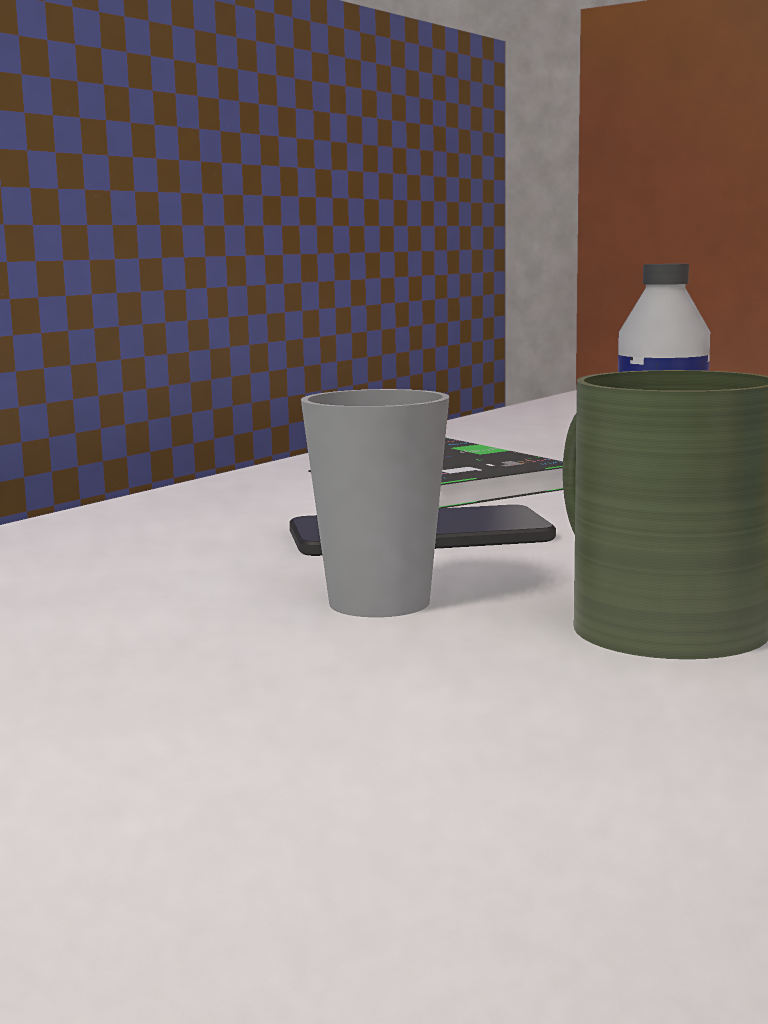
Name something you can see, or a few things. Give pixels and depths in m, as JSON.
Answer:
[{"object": "mug", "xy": [670, 512], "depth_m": 0.489}]

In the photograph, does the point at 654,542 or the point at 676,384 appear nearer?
the point at 654,542

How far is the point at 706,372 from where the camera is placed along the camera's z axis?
550mm

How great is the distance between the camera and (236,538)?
28.53 inches

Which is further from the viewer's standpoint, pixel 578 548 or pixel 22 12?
pixel 22 12

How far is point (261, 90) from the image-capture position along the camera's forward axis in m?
1.103

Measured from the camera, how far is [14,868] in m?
0.341

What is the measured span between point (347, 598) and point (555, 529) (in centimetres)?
18.1

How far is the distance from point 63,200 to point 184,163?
136 millimetres

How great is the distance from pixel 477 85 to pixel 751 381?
3.160 ft

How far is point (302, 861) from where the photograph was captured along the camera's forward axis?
34.2 centimetres

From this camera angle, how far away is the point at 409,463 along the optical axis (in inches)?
21.52

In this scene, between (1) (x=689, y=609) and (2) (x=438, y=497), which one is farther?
(2) (x=438, y=497)

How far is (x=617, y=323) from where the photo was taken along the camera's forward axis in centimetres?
140.2

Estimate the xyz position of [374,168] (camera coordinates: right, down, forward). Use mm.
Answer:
(-10, -344, 1253)

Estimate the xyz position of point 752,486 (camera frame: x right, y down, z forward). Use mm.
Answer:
(145, -10, 492)

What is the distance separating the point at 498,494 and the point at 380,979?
55.3 centimetres

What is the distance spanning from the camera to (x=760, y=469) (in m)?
0.494
